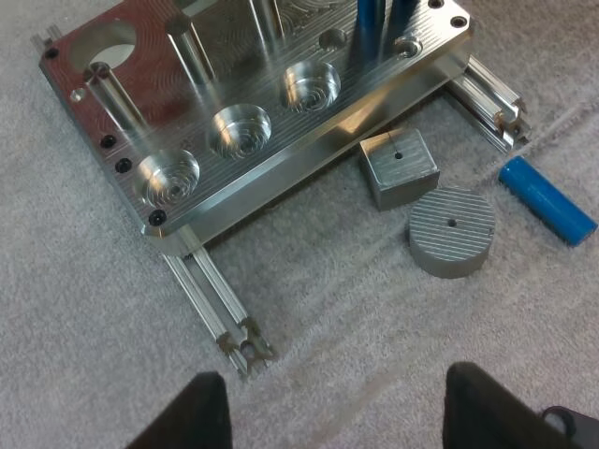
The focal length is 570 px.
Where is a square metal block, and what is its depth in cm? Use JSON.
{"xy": [400, 167], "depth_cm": 35.5}
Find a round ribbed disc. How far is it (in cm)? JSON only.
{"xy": [452, 220], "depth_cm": 33.6}
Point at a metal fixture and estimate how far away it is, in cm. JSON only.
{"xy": [491, 107], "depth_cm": 37.1}
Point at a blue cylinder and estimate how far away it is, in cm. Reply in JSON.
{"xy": [560, 214], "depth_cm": 34.3}
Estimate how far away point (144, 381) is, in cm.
34.9
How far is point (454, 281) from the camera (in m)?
0.349
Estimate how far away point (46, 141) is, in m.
0.441
